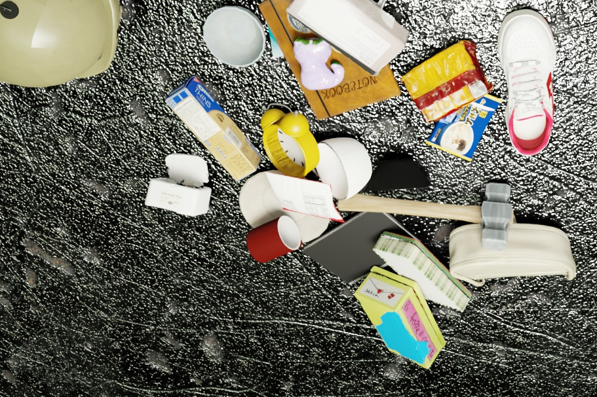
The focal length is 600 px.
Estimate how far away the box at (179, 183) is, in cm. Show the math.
Edge pixels: (146, 192), (211, 192)
Real size ~ 12.9 cm
Apparent size = 211 - 146 = 65 px
Depth = focal length * real size / apparent size = 600 * 12.9 / 65 = 119.1 cm
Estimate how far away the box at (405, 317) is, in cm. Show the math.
Edge pixels: (372, 268), (432, 363)
Real size ~ 24.1 cm
Apparent size = sqrt((432 - 372)**2 + (363 - 268)**2) = 112 px
Depth = focal length * real size / apparent size = 600 * 24.1 / 112 = 129.1 cm
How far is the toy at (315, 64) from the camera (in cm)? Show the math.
Edge pixels: (318, 38), (318, 90)
Real size ~ 8.7 cm
Apparent size = 90 - 38 = 52 px
Depth = focal length * real size / apparent size = 600 * 8.7 / 52 = 100.4 cm
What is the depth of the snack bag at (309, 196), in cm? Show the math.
Edge pixels: (265, 173), (343, 222)
Real size ~ 17.2 cm
Apparent size = sqrt((343 - 265)**2 + (222 - 173)**2) = 92 px
Depth = focal length * real size / apparent size = 600 * 17.2 / 92 = 112.2 cm
